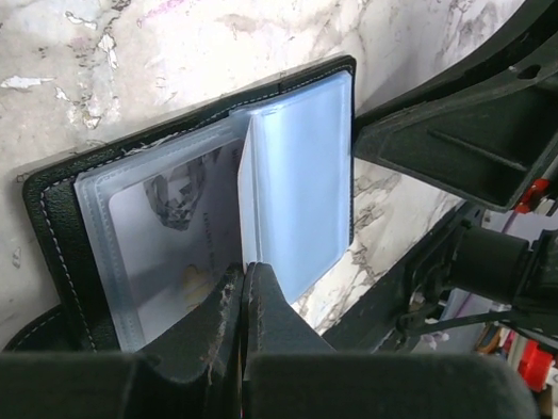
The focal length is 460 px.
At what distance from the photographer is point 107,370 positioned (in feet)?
0.108

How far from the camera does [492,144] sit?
0.713 feet

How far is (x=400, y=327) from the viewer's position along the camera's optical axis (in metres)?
0.365

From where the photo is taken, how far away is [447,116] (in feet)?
0.700

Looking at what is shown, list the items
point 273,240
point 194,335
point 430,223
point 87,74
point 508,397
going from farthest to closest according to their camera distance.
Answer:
point 430,223
point 273,240
point 87,74
point 194,335
point 508,397

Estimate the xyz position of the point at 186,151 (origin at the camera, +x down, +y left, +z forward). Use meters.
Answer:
(-0.019, 0.030, 0.152)

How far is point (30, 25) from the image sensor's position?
0.108m

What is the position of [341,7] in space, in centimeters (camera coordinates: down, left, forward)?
(-8.9, -2.8, 20.6)

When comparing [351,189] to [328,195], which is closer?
[328,195]

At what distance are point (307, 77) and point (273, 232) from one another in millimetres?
67

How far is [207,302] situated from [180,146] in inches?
2.46

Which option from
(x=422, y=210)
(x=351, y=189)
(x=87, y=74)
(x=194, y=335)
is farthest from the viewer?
(x=422, y=210)

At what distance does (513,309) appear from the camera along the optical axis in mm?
387

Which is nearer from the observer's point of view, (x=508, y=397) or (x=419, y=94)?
(x=508, y=397)

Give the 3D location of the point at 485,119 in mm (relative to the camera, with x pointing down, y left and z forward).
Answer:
(-41, -95, 212)

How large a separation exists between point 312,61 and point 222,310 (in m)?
0.135

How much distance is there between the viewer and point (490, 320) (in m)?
0.420

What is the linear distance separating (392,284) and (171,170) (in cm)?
25.1

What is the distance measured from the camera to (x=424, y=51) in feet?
0.947

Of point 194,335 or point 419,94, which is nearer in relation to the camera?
point 194,335

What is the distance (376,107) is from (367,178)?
4.2cm

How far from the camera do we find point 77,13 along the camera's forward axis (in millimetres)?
116

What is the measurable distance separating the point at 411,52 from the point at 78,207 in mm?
220
